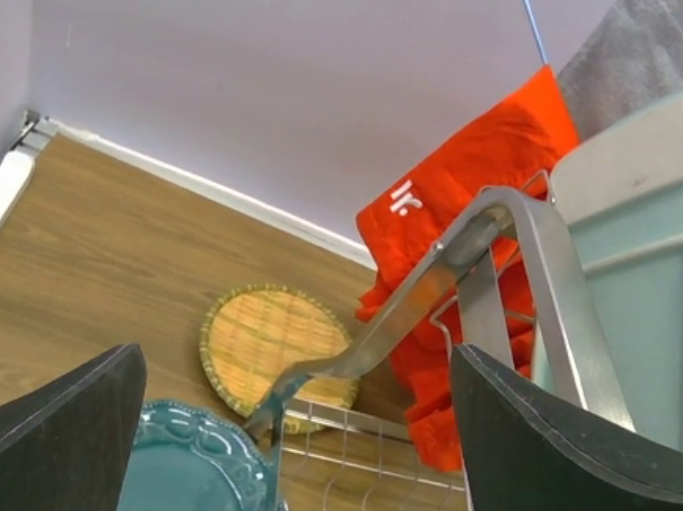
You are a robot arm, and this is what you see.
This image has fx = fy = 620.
1. Is it false that the grey cloth @ <653, 44> sits right of the photo's centre?
no
2. After a horizontal flip (left swapped with right), which half of the image would the part of the orange-red cloth @ <521, 139> be in, right or left?
left
